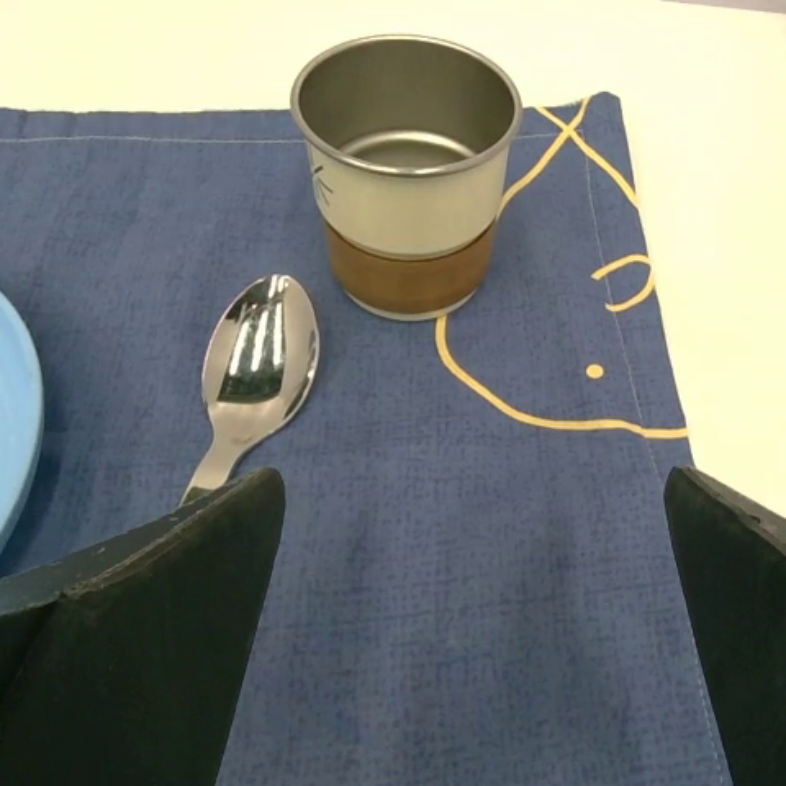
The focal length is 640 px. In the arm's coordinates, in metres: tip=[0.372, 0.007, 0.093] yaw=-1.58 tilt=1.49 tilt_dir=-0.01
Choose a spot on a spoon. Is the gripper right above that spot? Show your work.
Spoon: pixel (264, 351)
Spot straight below the gripper: (459, 589)
Gap right in the image ≈ -0.074 m
Gap up in the image ≈ 0.076 m
Image right, in the arm's axes = (cos(yaw), sin(yaw)) = (cos(-1.58), sin(-1.58)) = (-0.009, -1.000)
Image up, in the arm's axes = (-sin(yaw), cos(yaw)) = (1.000, -0.009)
Move = gap right × image right + gap up × image up = -0.074 × (-0.009, -1.000) + 0.076 × (1.000, -0.009) = (0.077, 0.073) m
Target = tip + move = (0.372, 0.007) + (0.077, 0.073) = (0.449, 0.080) m
Length of the move = √(0.077² + 0.073²) = 0.106 m
Lined up (within 0.02 m)? 0.106 ≥ 0.02, so no
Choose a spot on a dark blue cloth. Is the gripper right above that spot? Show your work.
Dark blue cloth: pixel (475, 621)
Spot straight below the gripper: (459, 589)
Gap right in the image ≈ 0.005 m
Gap up in the image ≈ -0.010 m
Image right, in the arm's axes = (cos(yaw), sin(yaw)) = (cos(-1.58), sin(-1.58)) = (-0.009, -1.000)
Image up, in the arm's axes = (-sin(yaw), cos(yaw)) = (1.000, -0.009)
Move = gap right × image right + gap up × image up = 0.005 × (-0.009, -1.000) + (-0.010) × (1.000, -0.009) = (-0.010, -0.005) m
Target = tip + move = (0.372, 0.007) + (-0.010, -0.005) = (0.362, 0.002) m
Length of the move = √((-0.010)² + (-0.005)²) = 0.011 m
Lined up (within 0.02 m)? 0.011 < 0.02, so yes
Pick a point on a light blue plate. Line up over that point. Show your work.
Light blue plate: pixel (5, 388)
Spot straight below the gripper: (459, 589)
Gap right in the image ≈ -0.166 m
Gap up in the image ≈ 0.064 m
Image right, in the arm's axes = (cos(yaw), sin(yaw)) = (cos(-1.58), sin(-1.58)) = (-0.009, -1.000)
Image up, in the arm's axes = (-sin(yaw), cos(yaw)) = (1.000, -0.009)
Move = gap right × image right + gap up × image up = -0.166 × (-0.009, -1.000) + 0.064 × (1.000, -0.009) = (0.065, 0.165) m
Target = tip + move = (0.372, 0.007) + (0.065, 0.165) = (0.437, 0.172) m
Length of the move = √(0.065² + 0.165²) = 0.177 m
Lined up before the move (within 0.02 m)? 0.177 ≥ 0.02, so no
